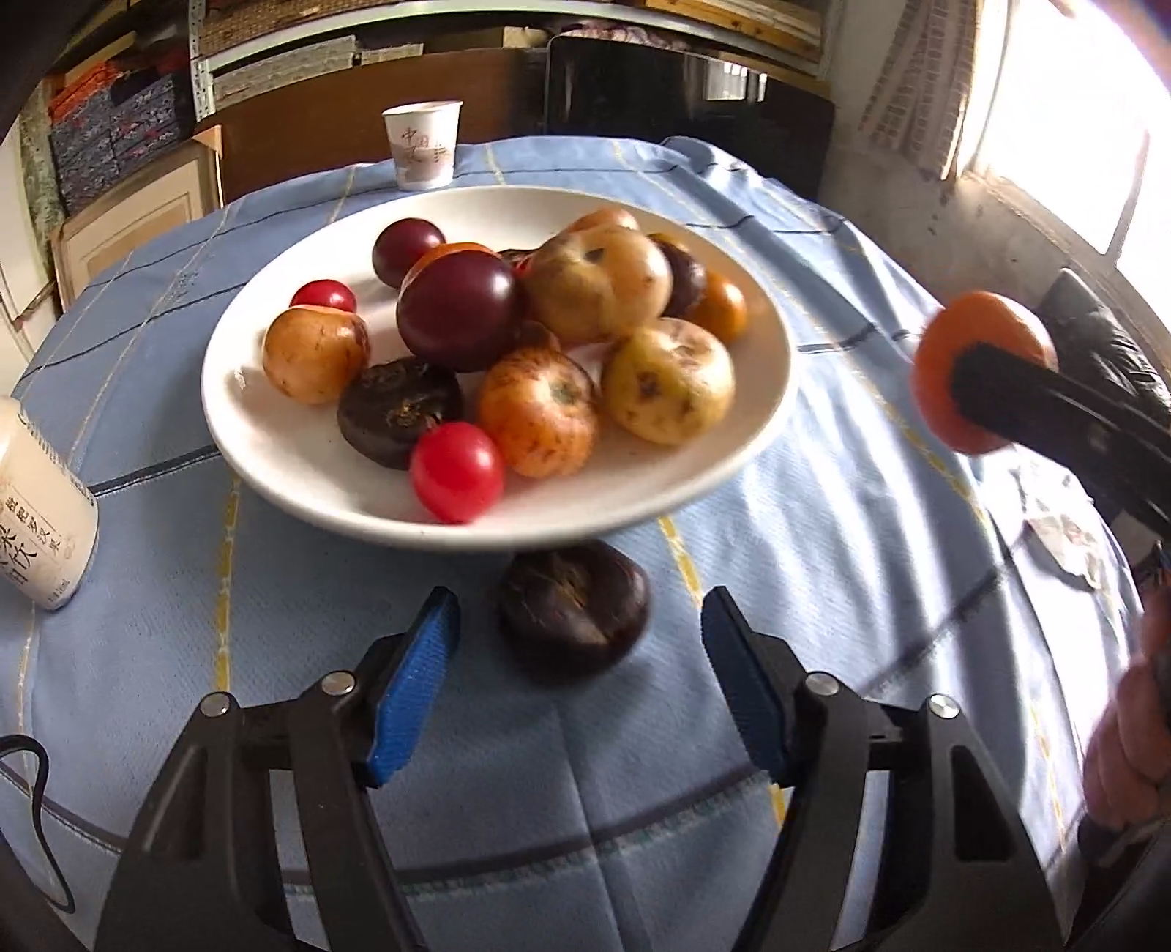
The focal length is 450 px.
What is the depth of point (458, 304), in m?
0.119
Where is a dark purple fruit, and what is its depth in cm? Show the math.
Position in the image: (575, 606)
Endpoints: (500, 625), (649, 599)
Size in pixels = sqrt((649 - 500)**2 + (625 - 599)**2) = 151 px
Actual size ~ 3.9 cm
Distance from the camera = focal length * actual size / size in pixels = 450 * 3.9 / 151 = 11.6 cm
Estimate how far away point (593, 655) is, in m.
0.104
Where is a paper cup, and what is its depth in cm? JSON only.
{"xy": [421, 130], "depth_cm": 28.3}
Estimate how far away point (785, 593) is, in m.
0.139
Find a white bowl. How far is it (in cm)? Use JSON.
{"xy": [286, 447], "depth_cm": 12.7}
